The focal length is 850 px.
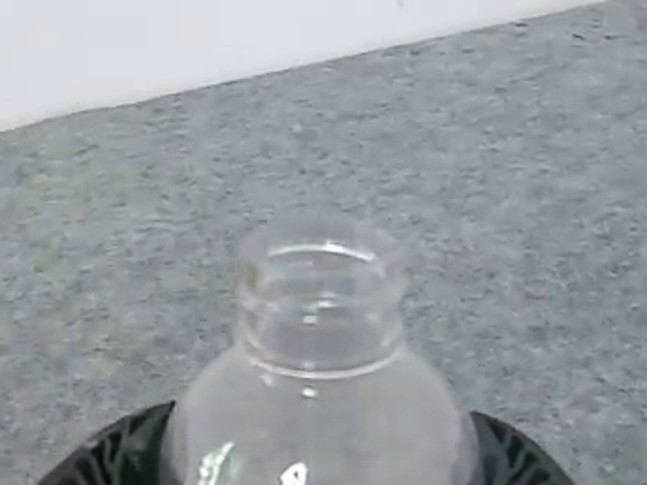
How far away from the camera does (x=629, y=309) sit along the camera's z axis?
0.355 m

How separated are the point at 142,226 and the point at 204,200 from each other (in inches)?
1.38

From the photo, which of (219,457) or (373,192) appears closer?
(219,457)

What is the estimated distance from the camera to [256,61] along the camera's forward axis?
20.69 inches

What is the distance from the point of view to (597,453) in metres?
0.296

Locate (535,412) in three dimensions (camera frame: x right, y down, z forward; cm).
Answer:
(7.8, 6.3, 31.1)

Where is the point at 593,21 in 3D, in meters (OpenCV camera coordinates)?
(0.182, -0.149, 0.579)

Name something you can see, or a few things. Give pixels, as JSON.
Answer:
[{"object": "clear bottle", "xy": [316, 316]}]

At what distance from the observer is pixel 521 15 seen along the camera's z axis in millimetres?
588

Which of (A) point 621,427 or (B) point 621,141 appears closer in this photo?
(A) point 621,427

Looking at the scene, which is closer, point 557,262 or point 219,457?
point 219,457

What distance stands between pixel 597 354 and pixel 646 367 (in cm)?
1.8

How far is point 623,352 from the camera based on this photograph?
33.5 centimetres

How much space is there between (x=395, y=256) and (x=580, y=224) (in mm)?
93

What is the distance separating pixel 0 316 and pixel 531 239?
0.238 metres

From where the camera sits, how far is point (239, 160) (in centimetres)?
45.3

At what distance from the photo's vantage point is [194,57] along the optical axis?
1.664 ft

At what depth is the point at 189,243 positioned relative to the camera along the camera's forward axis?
1.301 feet
